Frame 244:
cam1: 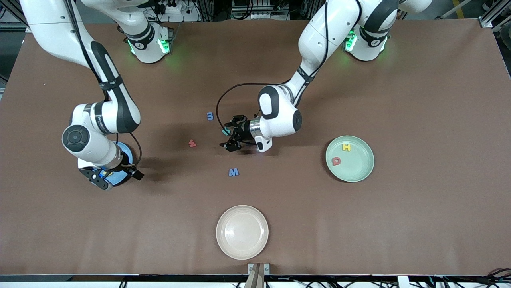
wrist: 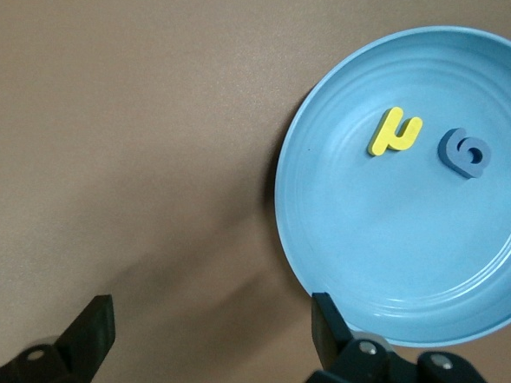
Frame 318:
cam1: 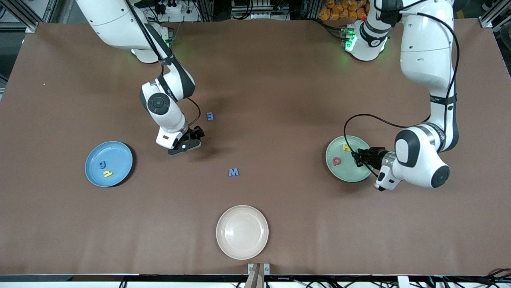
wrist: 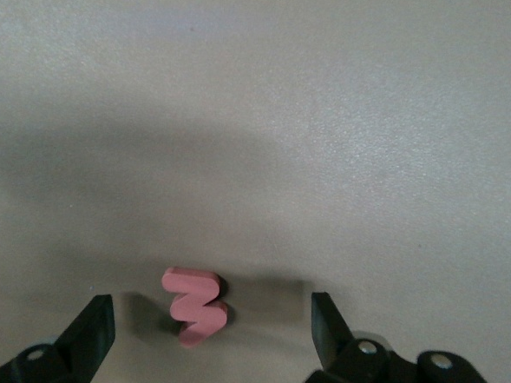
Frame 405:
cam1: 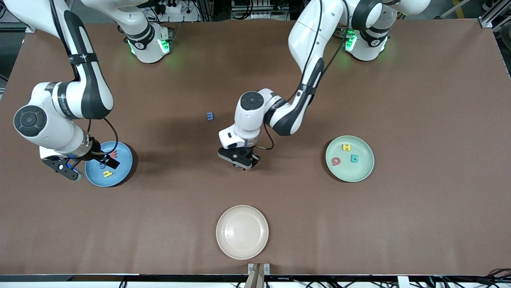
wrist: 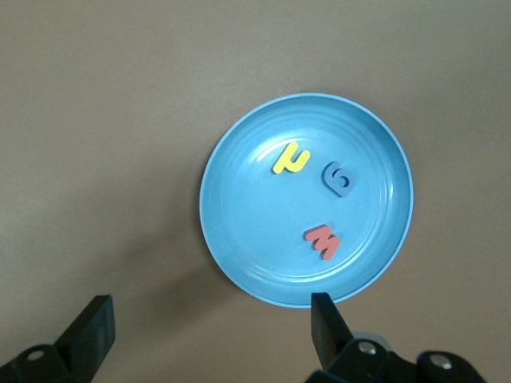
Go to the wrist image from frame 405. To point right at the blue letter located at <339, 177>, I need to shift 11 cm to the right and 4 cm up.
